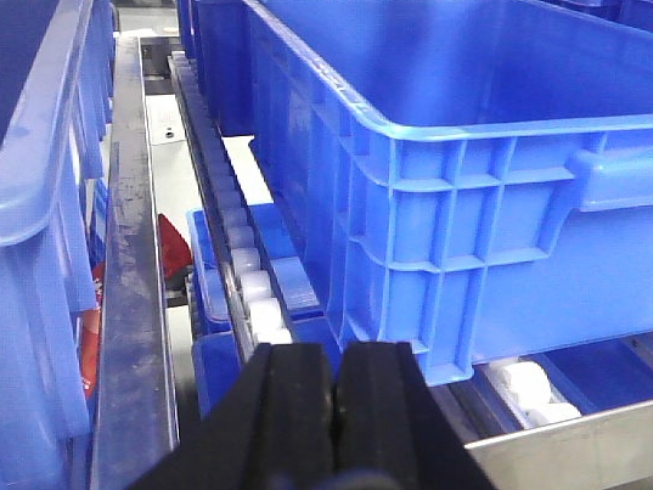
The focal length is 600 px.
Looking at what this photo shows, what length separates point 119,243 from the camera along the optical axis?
434 millimetres

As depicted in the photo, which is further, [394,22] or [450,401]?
[394,22]

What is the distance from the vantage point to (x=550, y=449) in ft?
1.042

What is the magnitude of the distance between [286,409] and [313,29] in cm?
56.5

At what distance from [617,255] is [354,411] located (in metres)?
0.308

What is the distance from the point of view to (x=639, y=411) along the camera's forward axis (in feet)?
1.071

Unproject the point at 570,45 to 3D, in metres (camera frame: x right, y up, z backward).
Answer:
(0.238, 0.195, -0.581)

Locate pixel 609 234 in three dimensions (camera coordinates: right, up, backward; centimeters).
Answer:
(15.9, 0.6, -34.1)

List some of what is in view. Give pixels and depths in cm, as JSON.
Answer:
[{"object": "large blue bin", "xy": [482, 189], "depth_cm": 30.5}]

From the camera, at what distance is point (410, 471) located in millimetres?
78

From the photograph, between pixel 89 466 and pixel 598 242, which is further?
pixel 598 242

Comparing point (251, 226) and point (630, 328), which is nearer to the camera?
point (630, 328)

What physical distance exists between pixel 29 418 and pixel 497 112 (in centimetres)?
60.8

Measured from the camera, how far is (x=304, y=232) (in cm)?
46.2

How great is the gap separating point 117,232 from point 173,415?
0.187 meters

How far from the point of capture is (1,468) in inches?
9.99

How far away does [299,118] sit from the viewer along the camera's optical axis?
43.4 cm

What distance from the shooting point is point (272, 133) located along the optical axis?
54.2 cm
